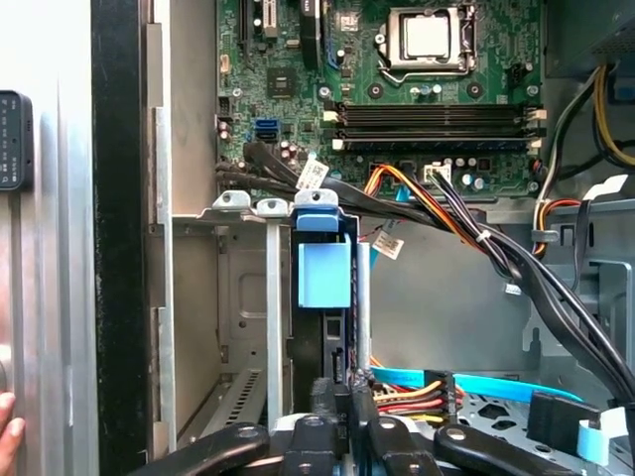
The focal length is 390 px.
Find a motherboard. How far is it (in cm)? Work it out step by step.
Position in the image: (418, 86)
Edges: (219, 99), (540, 99)
Size in the image = 540 - 219 = 321 px
Actual size ≈ 24.0 cm
Distance from the camera = focal length · actual size / size in the image = 390 · 24.0 / 321 = 29.2 cm
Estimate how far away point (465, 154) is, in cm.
29.2
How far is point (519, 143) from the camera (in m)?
0.271
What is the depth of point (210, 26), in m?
0.290
